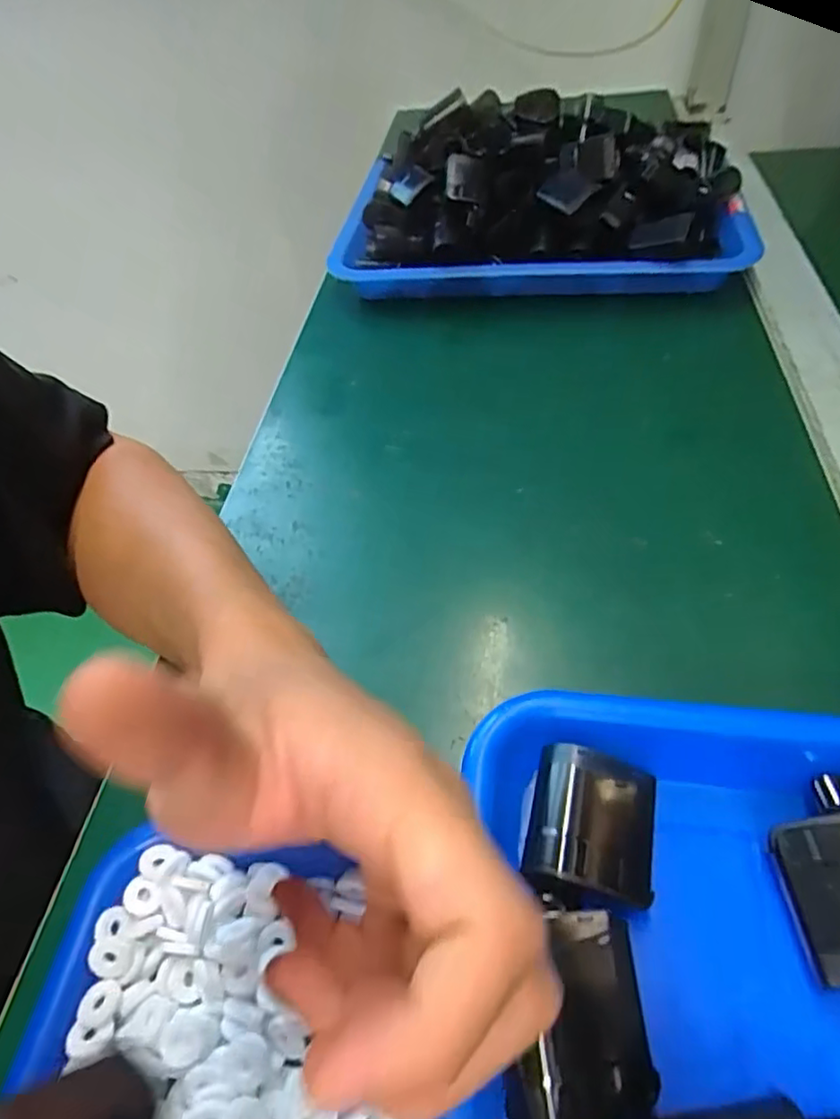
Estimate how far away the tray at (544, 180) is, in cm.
50.6
